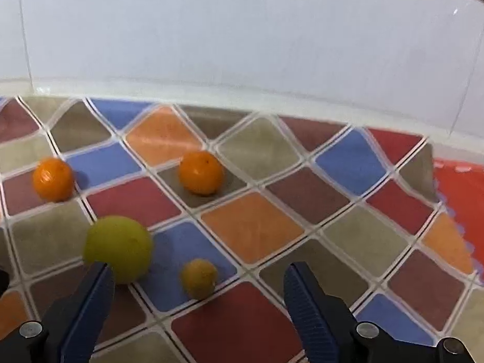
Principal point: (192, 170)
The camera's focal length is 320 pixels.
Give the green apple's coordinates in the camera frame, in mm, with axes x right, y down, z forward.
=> [-53, 46, 207]
